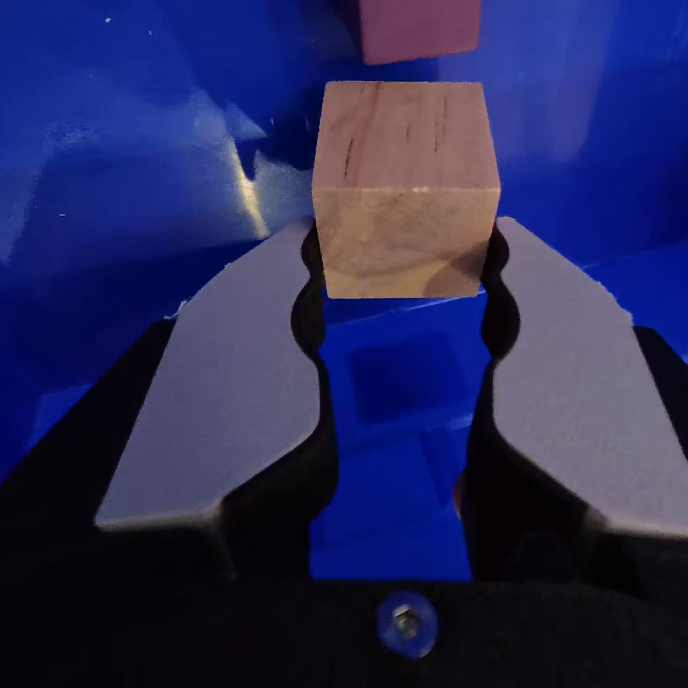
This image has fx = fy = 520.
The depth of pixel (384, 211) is 106 mm.
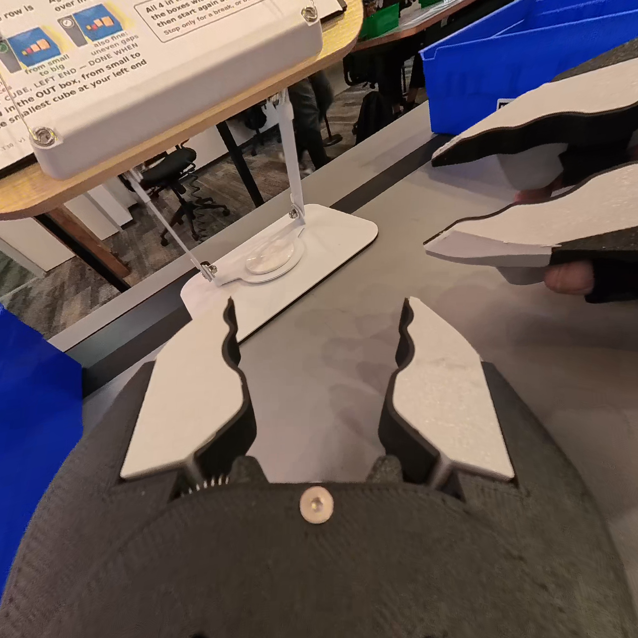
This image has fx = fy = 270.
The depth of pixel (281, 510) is 48 mm.
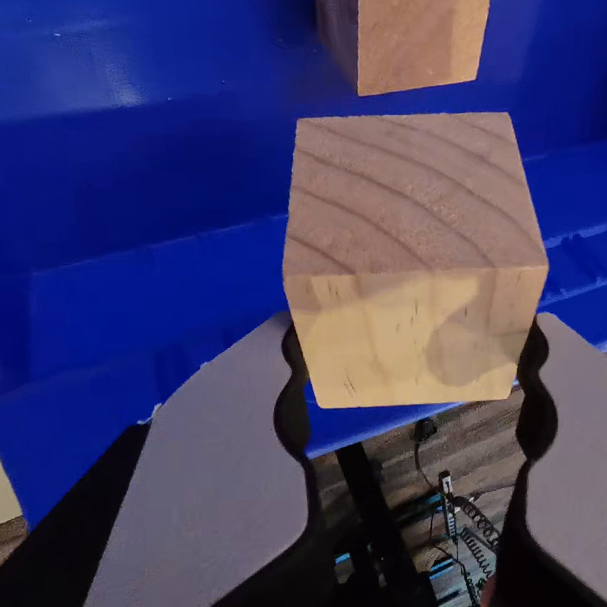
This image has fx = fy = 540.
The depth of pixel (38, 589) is 69 mm.
